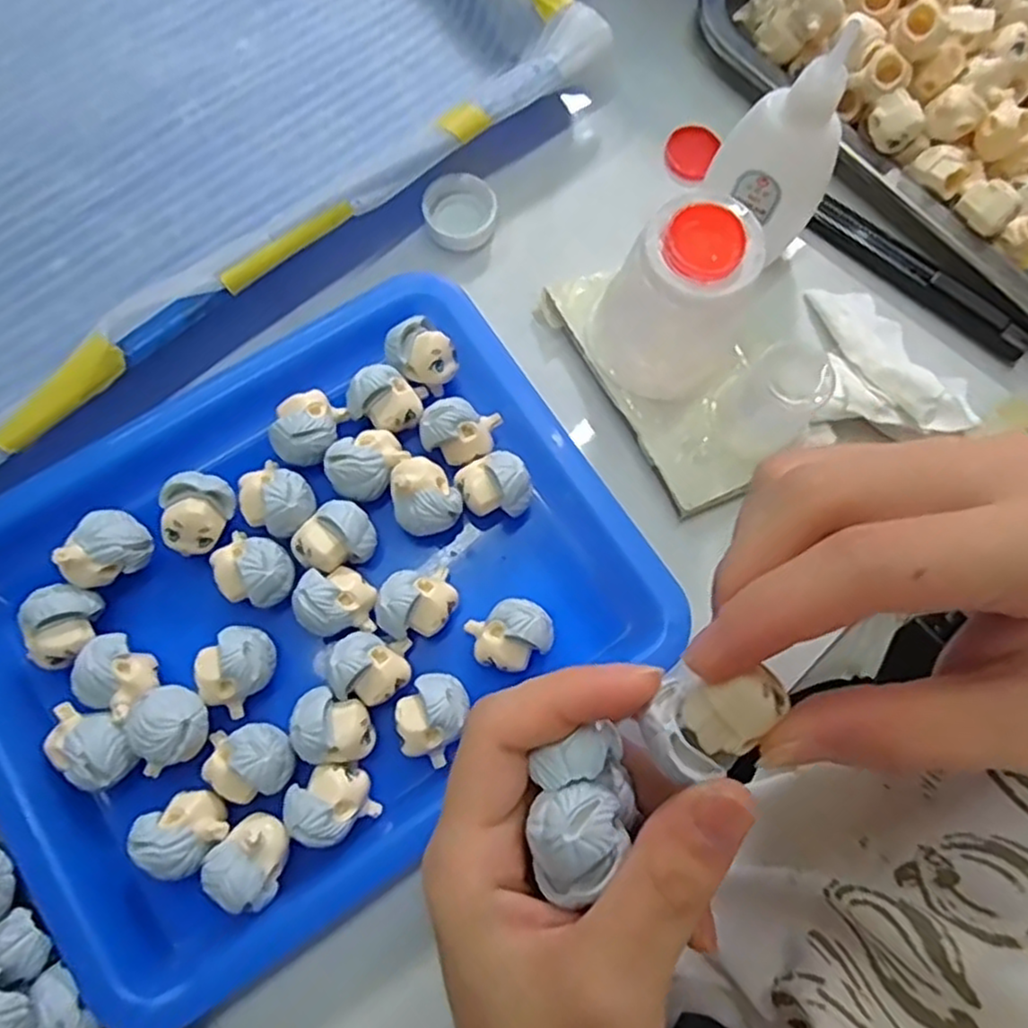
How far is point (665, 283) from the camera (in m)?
0.23
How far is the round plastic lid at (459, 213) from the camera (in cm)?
29.6
